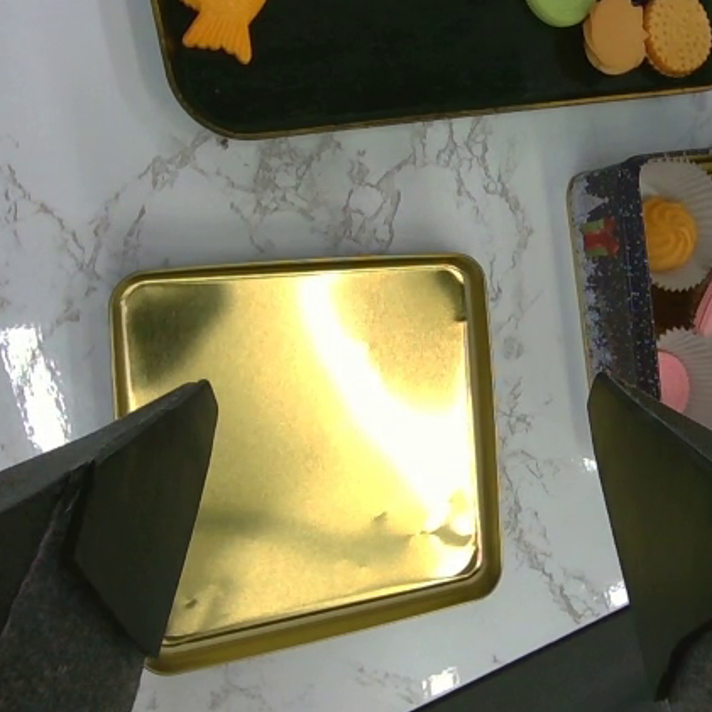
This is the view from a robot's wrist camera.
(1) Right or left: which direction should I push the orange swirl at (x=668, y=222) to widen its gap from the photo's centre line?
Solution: Right
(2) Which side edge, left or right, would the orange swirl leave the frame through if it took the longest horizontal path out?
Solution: Left
